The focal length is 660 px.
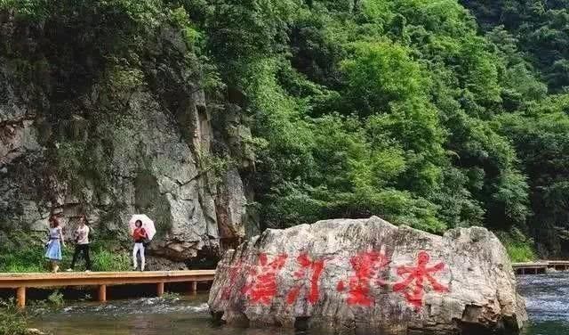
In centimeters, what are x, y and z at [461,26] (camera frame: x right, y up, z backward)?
(1267, 1007, -4747)

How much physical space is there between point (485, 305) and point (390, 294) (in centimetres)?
134

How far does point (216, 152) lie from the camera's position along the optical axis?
854 inches

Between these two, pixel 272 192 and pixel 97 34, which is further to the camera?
pixel 272 192

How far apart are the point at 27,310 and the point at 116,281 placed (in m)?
2.93

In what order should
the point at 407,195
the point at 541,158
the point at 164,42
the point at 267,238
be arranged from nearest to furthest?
the point at 267,238
the point at 164,42
the point at 407,195
the point at 541,158

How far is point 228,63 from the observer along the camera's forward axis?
22.2 meters

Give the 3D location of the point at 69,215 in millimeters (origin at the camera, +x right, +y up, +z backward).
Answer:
(-5619, -1245, -17391)

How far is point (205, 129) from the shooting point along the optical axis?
21500 millimetres

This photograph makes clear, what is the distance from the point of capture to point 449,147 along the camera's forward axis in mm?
34094

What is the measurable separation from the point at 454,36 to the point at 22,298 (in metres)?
38.8

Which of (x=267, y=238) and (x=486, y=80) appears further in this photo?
(x=486, y=80)

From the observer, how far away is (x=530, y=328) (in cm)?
1056

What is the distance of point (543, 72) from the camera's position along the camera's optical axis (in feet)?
171

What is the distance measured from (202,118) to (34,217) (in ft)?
21.5

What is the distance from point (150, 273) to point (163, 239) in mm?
2853

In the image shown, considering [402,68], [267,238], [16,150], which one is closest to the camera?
[267,238]

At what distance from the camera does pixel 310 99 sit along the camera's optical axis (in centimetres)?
2922

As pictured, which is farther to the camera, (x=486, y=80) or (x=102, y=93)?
(x=486, y=80)

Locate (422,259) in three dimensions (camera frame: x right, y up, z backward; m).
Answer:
(2.05, -1.36, -9.85)

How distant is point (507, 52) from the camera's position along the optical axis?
167 feet

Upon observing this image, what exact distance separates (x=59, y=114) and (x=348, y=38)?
785 inches

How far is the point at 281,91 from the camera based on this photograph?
90.9 ft
